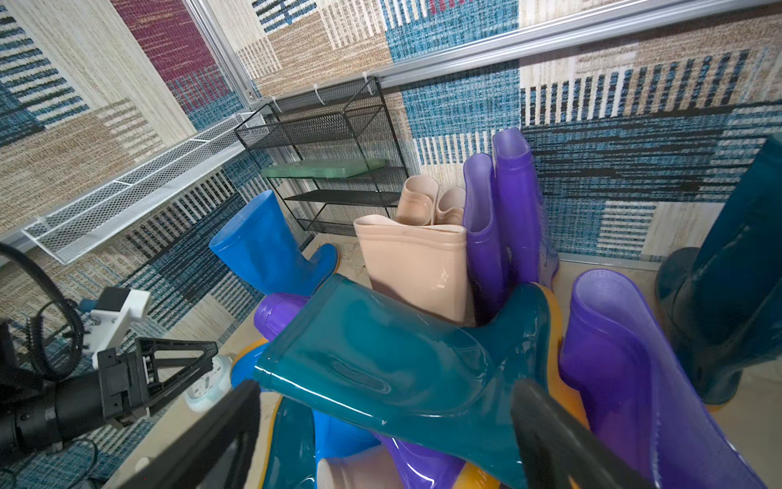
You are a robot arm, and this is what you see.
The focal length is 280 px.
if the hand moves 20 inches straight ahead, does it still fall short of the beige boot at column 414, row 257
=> No.
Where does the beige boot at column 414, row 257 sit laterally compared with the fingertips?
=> Right: 1.1 inches.
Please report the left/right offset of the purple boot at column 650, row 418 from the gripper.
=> Right: 5.9 inches.
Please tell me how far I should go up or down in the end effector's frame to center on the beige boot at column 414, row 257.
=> Down: 2.5 inches.
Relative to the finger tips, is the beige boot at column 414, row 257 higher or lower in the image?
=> Higher.
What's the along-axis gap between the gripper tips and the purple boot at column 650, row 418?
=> About 1.4 inches.
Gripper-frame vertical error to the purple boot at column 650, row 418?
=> Down: 2.6 inches.
